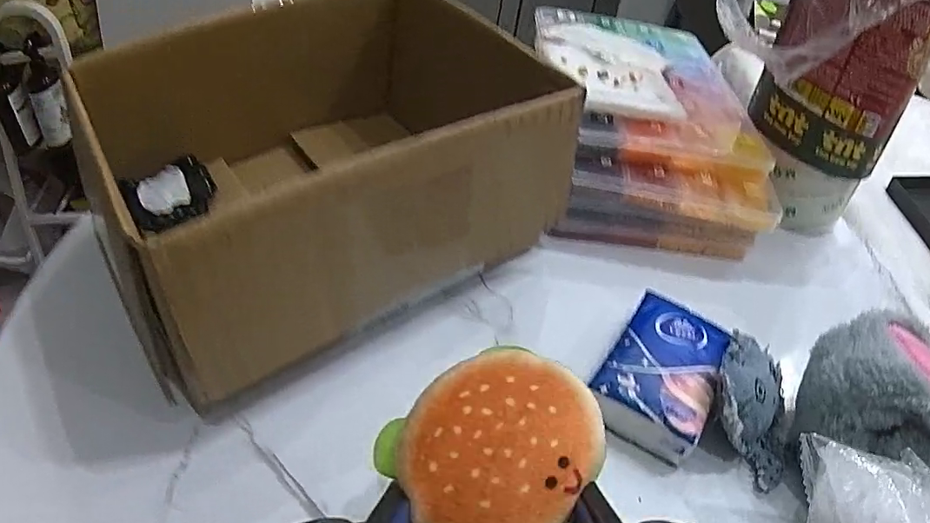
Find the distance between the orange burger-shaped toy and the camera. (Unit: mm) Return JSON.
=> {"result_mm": 141}
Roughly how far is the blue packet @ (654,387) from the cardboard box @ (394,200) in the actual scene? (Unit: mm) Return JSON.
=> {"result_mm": 133}
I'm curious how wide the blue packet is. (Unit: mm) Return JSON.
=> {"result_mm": 52}
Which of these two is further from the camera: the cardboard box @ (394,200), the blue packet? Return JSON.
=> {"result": "blue packet"}
